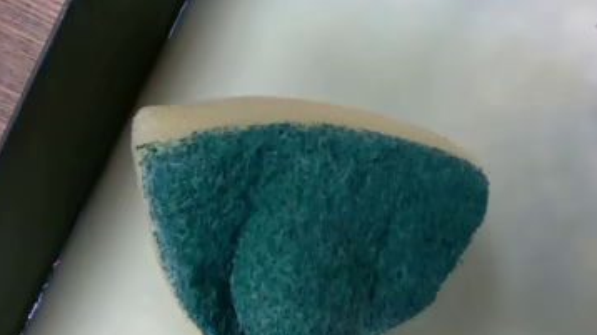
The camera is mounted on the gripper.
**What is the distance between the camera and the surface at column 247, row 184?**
roughly 8.8 cm

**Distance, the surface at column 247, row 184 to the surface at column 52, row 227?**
roughly 7.2 cm

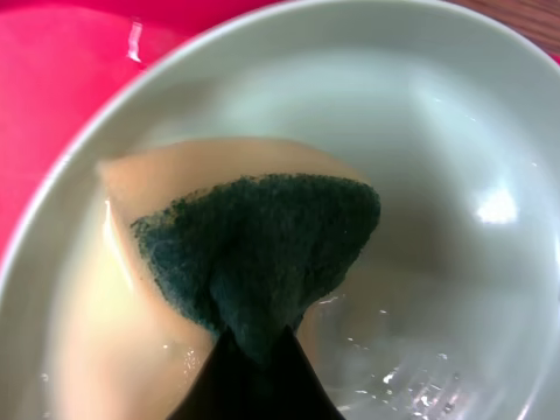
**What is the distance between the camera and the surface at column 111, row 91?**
roughly 9.0 cm

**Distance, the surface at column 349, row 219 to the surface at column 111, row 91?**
roughly 6.7 cm

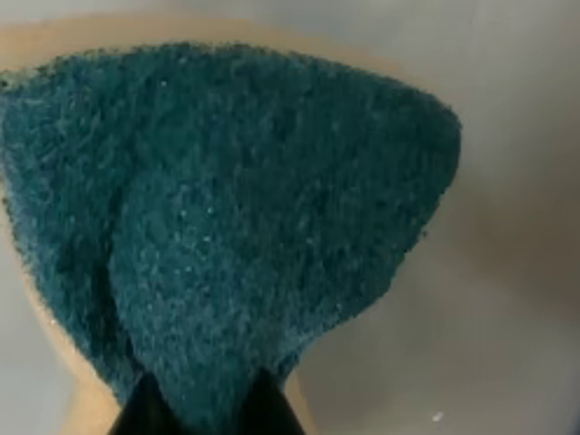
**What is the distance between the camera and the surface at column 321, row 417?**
roughly 15.0 cm

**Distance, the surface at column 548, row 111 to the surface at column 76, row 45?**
roughly 8.4 cm

